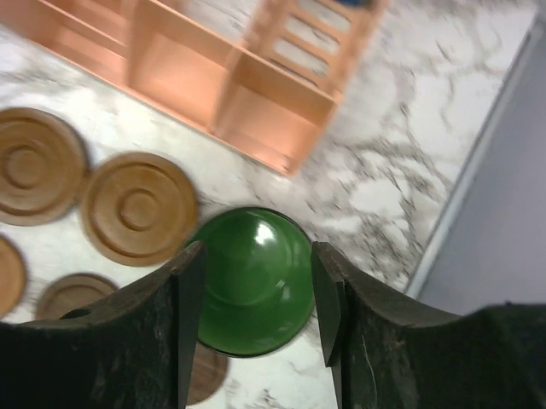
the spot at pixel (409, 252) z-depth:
0.352 metres.
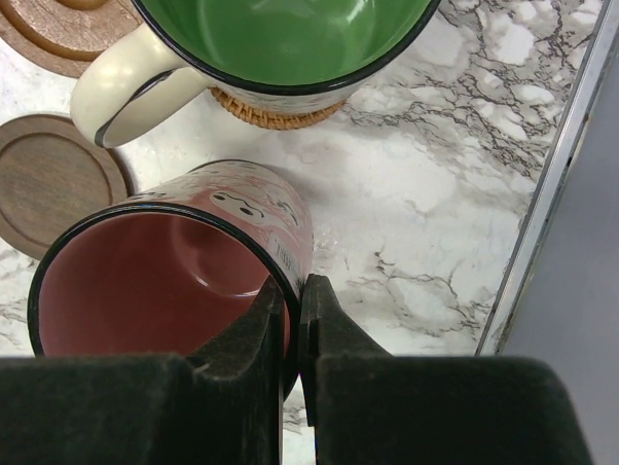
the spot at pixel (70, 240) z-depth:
0.118 metres.
